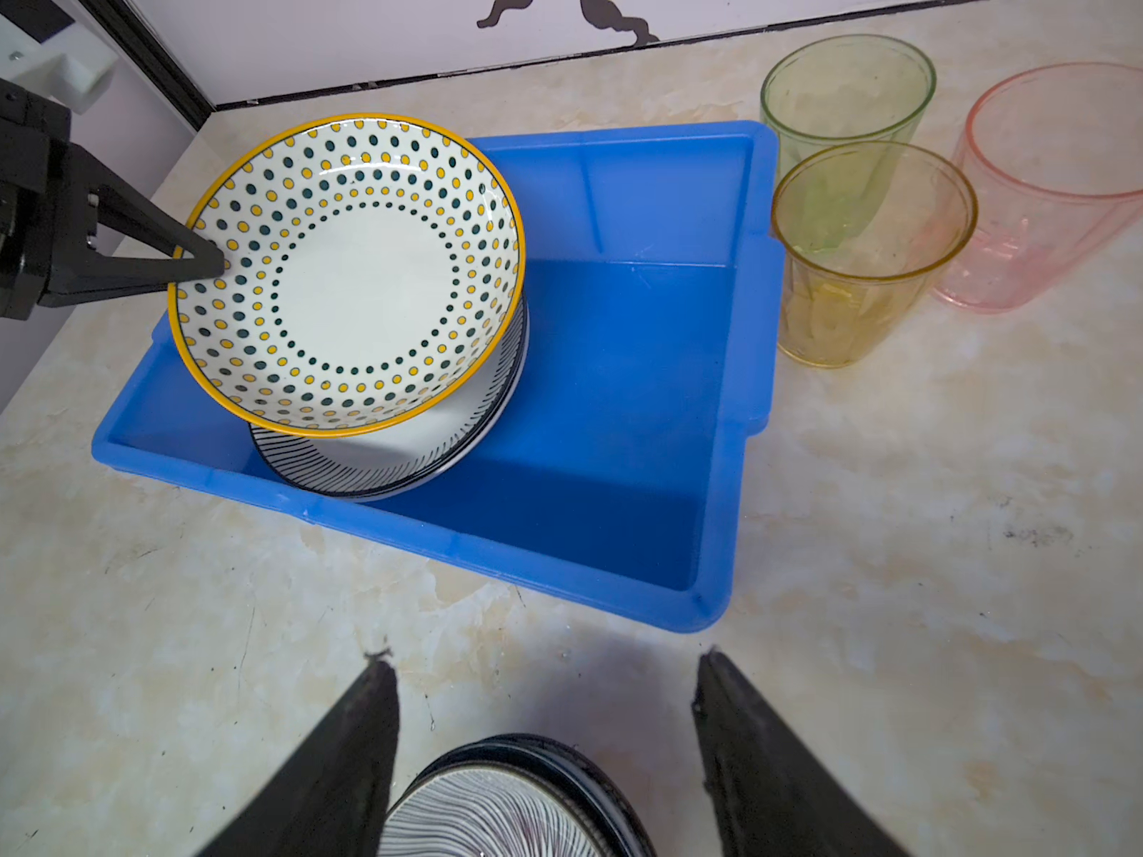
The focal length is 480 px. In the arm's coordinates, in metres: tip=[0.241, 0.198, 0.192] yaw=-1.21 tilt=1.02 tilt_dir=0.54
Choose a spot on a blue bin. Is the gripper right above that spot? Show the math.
Blue bin: at (590, 504)
Going straight down, the gripper lands at: (640, 693)
Error right in the image ≈ -0.019 m
Error up in the image ≈ 0.093 m
Image right, in the arm's axes = (cos(yaw), sin(yaw)) = (cos(-1.21), sin(-1.21)) = (0.353, -0.936)
Image up, in the arm's axes = (-sin(yaw), cos(yaw)) = (0.936, 0.353)
Move = error right × image right + error up × image up = -0.019 × (0.353, -0.936) + 0.093 × (0.936, 0.353) = (0.080, 0.051) m
Goal = tip + move = (0.241, 0.198) + (0.080, 0.051) = (0.321, 0.249) m
Distance to move = √(0.080² + 0.051²) = 0.095 m
Lined up (within 0.02 m)? 0.095 ≥ 0.02, so no
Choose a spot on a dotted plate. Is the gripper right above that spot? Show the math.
Dotted plate: at (361, 221)
Going straight down, the gripper lands at: (640, 693)
Error right in the image ≈ -0.146 m
Error up in the image ≈ 0.261 m
Image right, in the arm's axes = (cos(yaw), sin(yaw)) = (cos(-1.21), sin(-1.21)) = (0.353, -0.936)
Image up, in the arm's axes = (-sin(yaw), cos(yaw)) = (0.936, 0.353)
Move = error right × image right + error up × image up = -0.146 × (0.353, -0.936) + 0.261 × (0.936, 0.353) = (0.193, 0.229) m
Goal = tip + move = (0.241, 0.198) + (0.193, 0.229) = (0.434, 0.427) m
Distance to move = √(0.193² + 0.229²) = 0.299 m
Lined up (within 0.02 m)? 0.299 ≥ 0.02, so no
